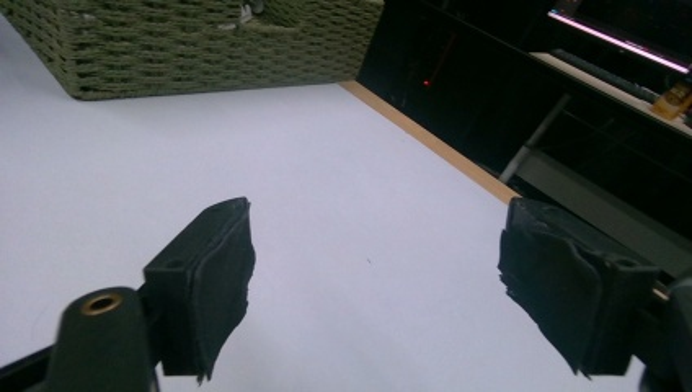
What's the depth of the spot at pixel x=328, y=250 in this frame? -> The camera sees the spot at pixel x=328, y=250 at a depth of 0.261 m.
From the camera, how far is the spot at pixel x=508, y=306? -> The distance between the lens and the spot at pixel x=508, y=306 is 0.282 m.
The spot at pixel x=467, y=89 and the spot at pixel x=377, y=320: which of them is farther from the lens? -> Ranking the spot at pixel x=467, y=89 and the spot at pixel x=377, y=320 by depth, the farther comes out as the spot at pixel x=467, y=89.
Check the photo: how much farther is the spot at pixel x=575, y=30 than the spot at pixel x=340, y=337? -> The camera's distance to the spot at pixel x=575, y=30 is greater than its distance to the spot at pixel x=340, y=337 by 1.136 m.
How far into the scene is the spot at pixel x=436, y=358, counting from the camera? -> The depth of the spot at pixel x=436, y=358 is 0.222 m.
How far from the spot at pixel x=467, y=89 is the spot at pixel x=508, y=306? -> The spot at pixel x=467, y=89 lies at a distance from the spot at pixel x=508, y=306 of about 1.670 m.
